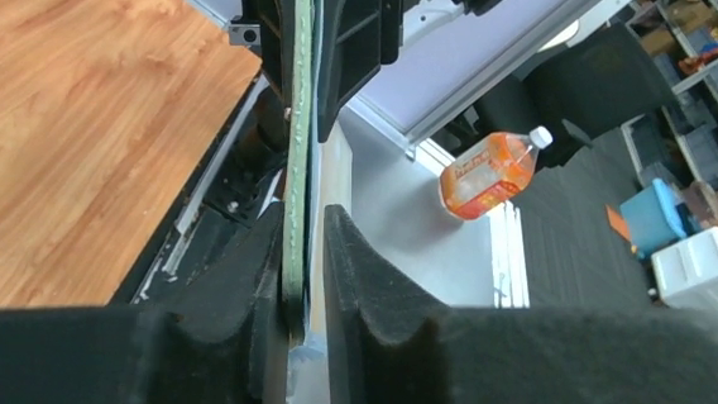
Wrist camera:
> Suppose the orange bottle at (486, 176) and a cup placed at the exact middle of the image trade positions. Which way does the cup travel, right or left?
Right
> Splitting the image down the middle, would the right piece hold less or more of the orange bottle at (486, 176) than the left piece?
More
